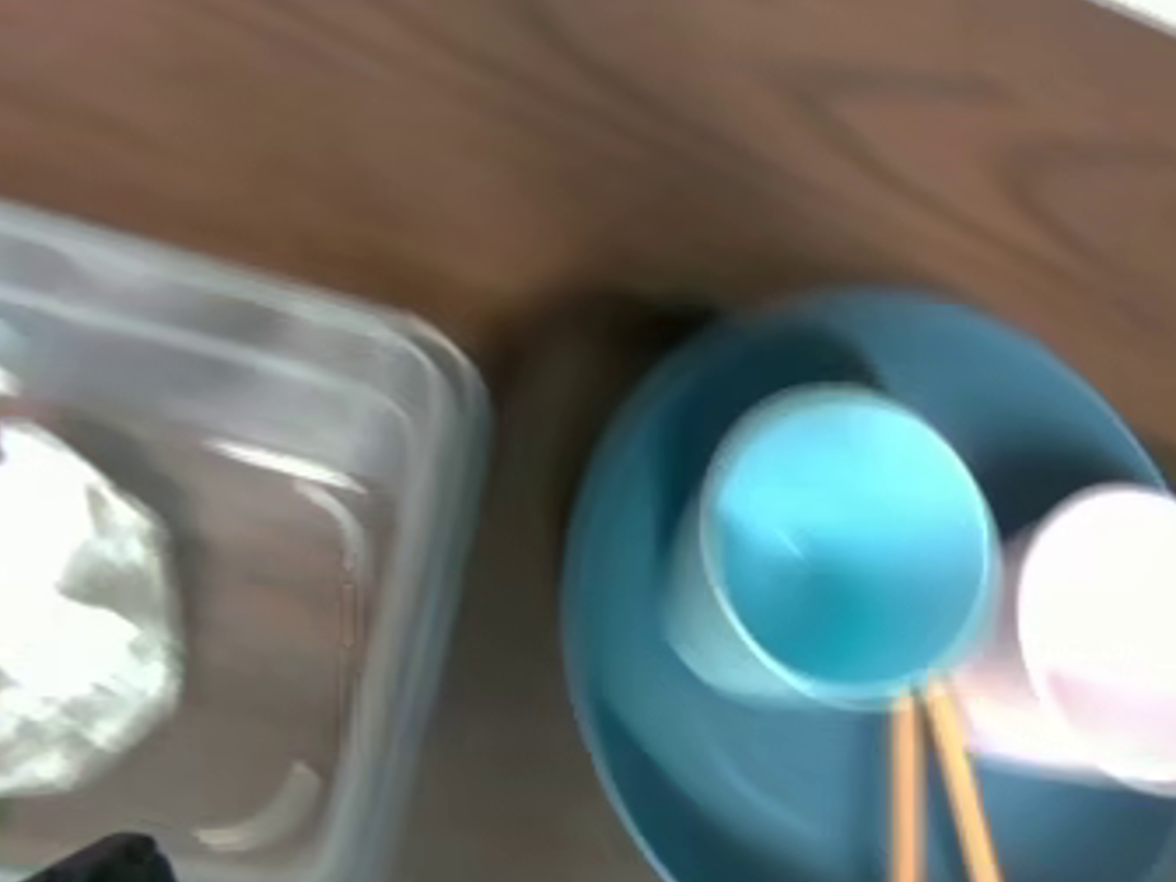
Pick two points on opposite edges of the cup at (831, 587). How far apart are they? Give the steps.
True size ≈ 7.8 cm
Opposite edges: (831, 386), (831, 705)
Size in pixels = 705 − 386 = 319 px
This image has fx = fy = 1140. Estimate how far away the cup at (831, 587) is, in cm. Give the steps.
Depth = focal length × true size ÷ size in pixels = 1140 × 7.8 ÷ 319 = 27.9 cm
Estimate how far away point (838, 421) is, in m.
0.287
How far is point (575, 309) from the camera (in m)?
0.370
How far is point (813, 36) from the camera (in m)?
0.433
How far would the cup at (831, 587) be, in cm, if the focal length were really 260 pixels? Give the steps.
Depth = focal length × true size ÷ size in pixels = 260 × 7.8 ÷ 319 = 6.4 cm
